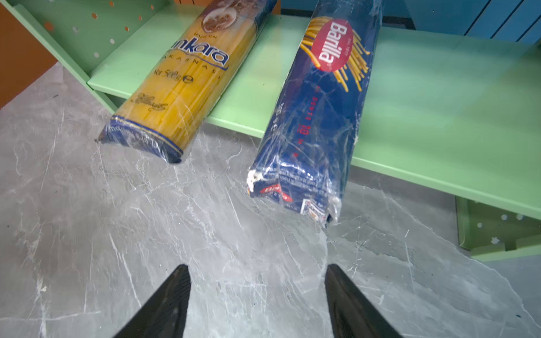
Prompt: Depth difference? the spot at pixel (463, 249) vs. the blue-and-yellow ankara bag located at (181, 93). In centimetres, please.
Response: Roughly 8.2 cm.

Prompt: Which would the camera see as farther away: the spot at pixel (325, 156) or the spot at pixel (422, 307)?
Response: I'd go with the spot at pixel (422, 307).

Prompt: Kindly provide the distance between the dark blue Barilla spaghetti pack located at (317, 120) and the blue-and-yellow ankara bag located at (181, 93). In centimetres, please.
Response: Looks like 12.1 cm.

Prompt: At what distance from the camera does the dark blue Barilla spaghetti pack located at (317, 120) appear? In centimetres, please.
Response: Its depth is about 12.8 cm.

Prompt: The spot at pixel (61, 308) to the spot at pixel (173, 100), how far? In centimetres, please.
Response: Roughly 29.0 cm.

